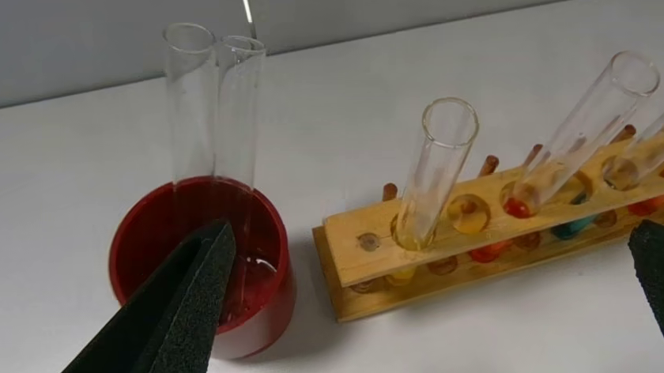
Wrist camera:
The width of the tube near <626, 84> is 2 cm.
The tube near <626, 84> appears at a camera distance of 17 cm.
